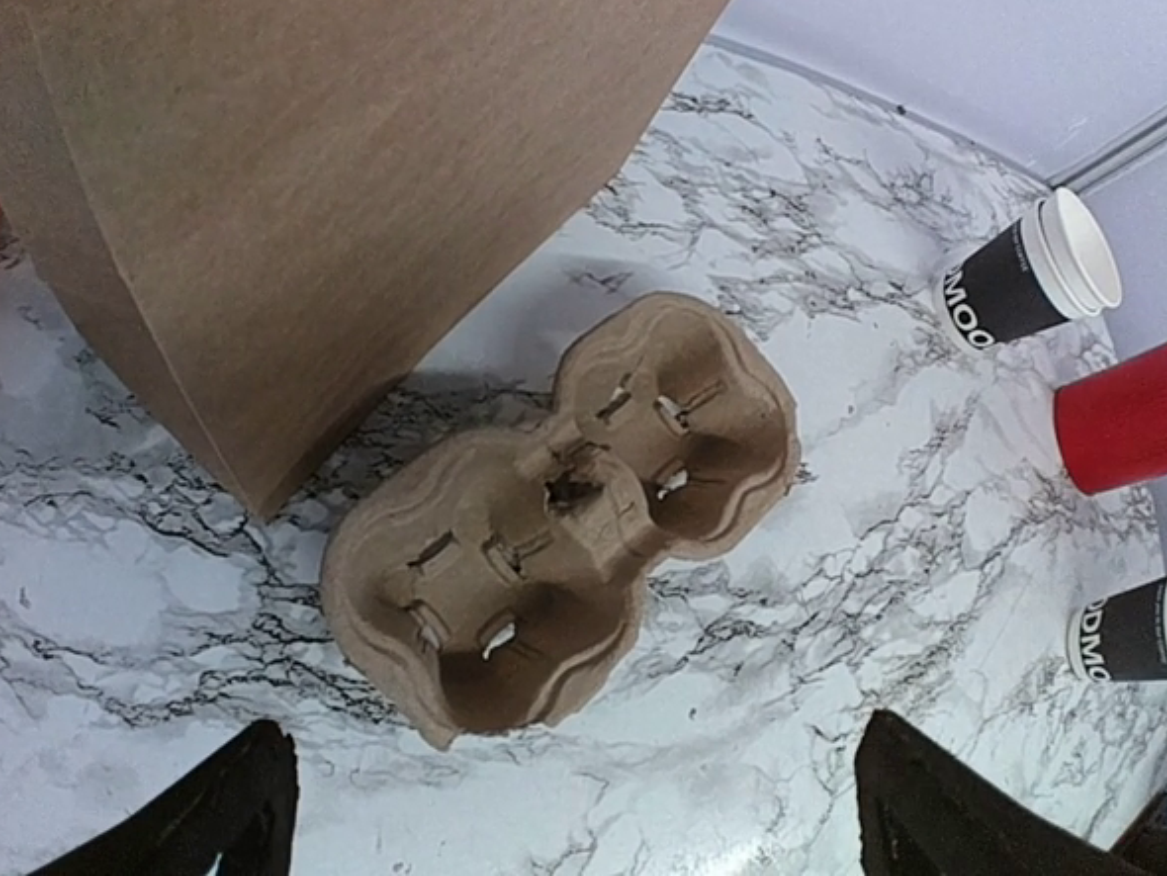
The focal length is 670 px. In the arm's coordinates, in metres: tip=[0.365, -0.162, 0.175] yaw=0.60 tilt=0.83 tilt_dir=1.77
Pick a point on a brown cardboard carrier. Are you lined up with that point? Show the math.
Brown cardboard carrier: at (483, 580)
Going straight down, the gripper lands at: (425, 690)
Offset right in the image ≈ 0.030 m
Offset up in the image ≈ 0.041 m
Image right, in the arm's axes = (cos(yaw), sin(yaw)) = (cos(0.60), sin(0.60)) = (0.825, 0.565)
Image up, in the arm's axes = (-sin(yaw), cos(yaw)) = (-0.565, 0.825)
Move = offset right × image right + offset up × image up = 0.030 × (0.825, 0.565) + 0.041 × (-0.565, 0.825) = (0.002, 0.051) m
New position = tip + move = (0.365, -0.162) + (0.002, 0.051) = (0.367, -0.111) m
Length of the move = √(0.002² + 0.051²) = 0.051 m
Lined up (within 0.02 m)? 0.051 ≥ 0.02, so no
